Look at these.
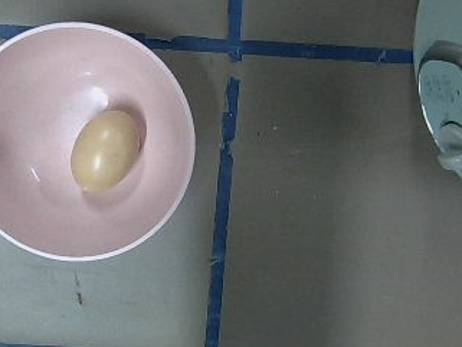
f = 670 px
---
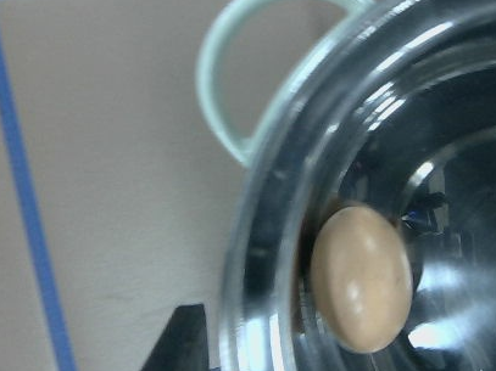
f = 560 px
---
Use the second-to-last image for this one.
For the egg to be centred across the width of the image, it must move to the right.
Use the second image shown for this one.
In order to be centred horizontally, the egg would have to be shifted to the left.
